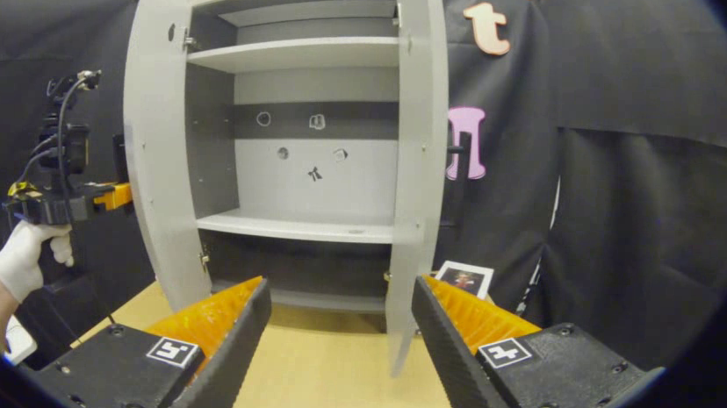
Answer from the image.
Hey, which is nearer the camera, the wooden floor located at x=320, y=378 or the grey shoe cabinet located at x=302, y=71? It's the wooden floor.
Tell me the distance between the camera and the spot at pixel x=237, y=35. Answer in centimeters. It's about 43.8 centimeters away.
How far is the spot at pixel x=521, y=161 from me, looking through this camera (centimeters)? That's 70.3 centimeters.
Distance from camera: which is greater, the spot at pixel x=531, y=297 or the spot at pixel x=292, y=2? The spot at pixel x=531, y=297 is further away.
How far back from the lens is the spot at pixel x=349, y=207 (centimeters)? It's about 62.4 centimeters away.
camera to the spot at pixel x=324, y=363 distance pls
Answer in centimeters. The spot at pixel x=324, y=363 sits about 44.7 centimeters away.
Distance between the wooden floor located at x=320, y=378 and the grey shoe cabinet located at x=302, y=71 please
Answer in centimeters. Somewhere around 66.9 centimeters.
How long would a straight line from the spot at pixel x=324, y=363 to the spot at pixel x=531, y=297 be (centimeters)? Roughly 82.7 centimeters.
